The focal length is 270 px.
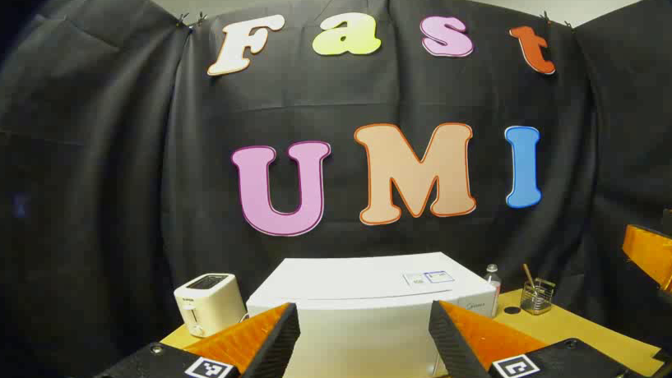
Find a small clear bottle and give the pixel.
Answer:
(492, 277)

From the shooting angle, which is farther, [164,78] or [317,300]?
[164,78]

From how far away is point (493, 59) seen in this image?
69.1 centimetres

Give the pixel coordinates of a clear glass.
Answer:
[537,296]

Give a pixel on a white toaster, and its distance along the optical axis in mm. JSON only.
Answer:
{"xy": [208, 302], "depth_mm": 518}

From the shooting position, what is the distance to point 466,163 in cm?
69.6

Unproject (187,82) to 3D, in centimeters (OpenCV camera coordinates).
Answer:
(-54.0, -42.9, 76.3)

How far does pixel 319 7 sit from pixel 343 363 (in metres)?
1.16

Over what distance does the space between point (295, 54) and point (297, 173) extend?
450 millimetres

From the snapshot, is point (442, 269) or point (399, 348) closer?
point (399, 348)

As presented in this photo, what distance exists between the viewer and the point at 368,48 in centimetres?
73.7

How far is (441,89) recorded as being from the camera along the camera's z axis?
71.1cm

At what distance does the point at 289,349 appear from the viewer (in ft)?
0.39

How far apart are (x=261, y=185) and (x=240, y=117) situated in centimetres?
25.6

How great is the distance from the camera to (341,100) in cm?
73.3

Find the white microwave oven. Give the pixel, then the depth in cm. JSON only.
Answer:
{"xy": [368, 324], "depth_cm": 32.6}

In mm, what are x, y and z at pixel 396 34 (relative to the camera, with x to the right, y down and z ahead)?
(188, -595, 725)

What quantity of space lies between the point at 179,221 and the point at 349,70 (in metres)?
0.77

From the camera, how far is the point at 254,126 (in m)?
0.75

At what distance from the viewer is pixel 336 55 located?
2.432ft

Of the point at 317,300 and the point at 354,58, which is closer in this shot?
the point at 317,300
